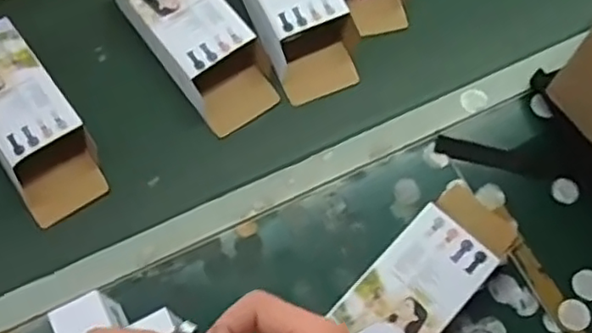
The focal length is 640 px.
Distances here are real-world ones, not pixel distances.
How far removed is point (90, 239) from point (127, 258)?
0.238m

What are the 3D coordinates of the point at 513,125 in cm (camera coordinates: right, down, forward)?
(26.2, -4.6, 81.6)

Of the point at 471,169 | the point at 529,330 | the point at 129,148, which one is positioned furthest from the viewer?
the point at 129,148

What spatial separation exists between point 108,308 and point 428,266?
33.8cm

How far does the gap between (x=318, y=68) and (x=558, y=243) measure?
0.353m

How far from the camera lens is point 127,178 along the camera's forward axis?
93.6 centimetres

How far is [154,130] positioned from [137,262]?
0.253m

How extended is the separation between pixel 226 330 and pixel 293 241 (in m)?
0.407

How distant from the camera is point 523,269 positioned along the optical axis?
74.6 cm

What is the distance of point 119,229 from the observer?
948 millimetres

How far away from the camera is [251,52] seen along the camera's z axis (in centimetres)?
81.1

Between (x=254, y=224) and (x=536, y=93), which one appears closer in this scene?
(x=254, y=224)

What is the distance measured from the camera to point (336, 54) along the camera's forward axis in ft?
2.713

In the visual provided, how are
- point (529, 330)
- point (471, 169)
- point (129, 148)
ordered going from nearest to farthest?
point (529, 330), point (471, 169), point (129, 148)

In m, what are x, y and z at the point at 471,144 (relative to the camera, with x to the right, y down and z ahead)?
(0.209, -0.024, 0.803)

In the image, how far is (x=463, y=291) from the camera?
682mm

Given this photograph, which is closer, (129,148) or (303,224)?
(303,224)

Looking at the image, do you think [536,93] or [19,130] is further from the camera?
[536,93]

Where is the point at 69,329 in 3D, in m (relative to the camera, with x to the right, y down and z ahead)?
(-0.219, 0.158, 0.593)

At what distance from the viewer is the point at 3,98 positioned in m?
0.741

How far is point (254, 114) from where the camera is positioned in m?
0.808

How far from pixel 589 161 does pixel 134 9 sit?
1.895ft

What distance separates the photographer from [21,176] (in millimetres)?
720
